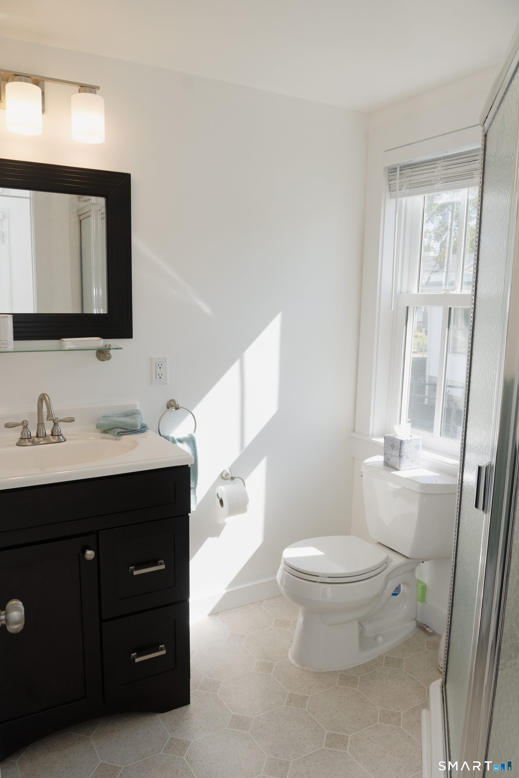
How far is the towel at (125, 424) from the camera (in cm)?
226.7
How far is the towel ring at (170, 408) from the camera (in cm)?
242.4
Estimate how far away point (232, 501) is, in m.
2.501
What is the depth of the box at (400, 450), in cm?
250.5
